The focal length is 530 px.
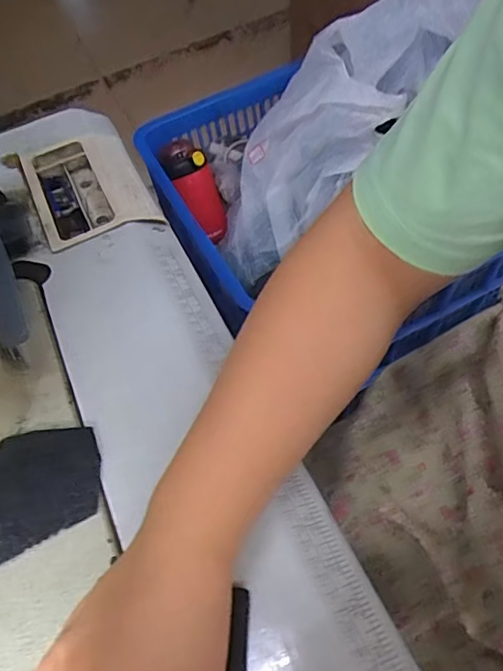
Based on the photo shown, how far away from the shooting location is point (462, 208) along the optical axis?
0.26 metres

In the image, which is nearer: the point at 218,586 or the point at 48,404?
the point at 218,586

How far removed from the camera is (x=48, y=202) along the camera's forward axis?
0.49 metres

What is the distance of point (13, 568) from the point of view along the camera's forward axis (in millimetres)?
311

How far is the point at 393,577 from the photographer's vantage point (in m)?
0.46

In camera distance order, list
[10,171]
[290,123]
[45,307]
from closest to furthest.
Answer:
1. [45,307]
2. [10,171]
3. [290,123]

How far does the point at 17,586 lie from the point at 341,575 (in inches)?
7.41

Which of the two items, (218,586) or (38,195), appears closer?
(218,586)

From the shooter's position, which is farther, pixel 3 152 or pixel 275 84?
pixel 275 84

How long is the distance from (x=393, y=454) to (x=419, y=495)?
0.04 metres

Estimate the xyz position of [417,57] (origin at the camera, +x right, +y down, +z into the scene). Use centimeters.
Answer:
(24.6, -41.1, 77.9)

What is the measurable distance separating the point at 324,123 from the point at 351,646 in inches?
24.58

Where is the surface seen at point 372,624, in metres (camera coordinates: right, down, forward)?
(0.067, 0.159, 0.290)

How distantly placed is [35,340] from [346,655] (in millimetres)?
298

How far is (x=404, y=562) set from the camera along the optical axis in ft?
1.51

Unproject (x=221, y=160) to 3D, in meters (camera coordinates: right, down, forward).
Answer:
(-0.048, -0.279, 0.839)

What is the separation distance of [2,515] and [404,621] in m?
0.38

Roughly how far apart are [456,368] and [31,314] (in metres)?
0.37

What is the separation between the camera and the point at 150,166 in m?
0.70

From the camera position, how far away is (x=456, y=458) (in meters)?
0.46

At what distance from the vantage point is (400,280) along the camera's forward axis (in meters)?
0.30

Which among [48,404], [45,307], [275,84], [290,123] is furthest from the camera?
[275,84]

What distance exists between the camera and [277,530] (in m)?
0.31
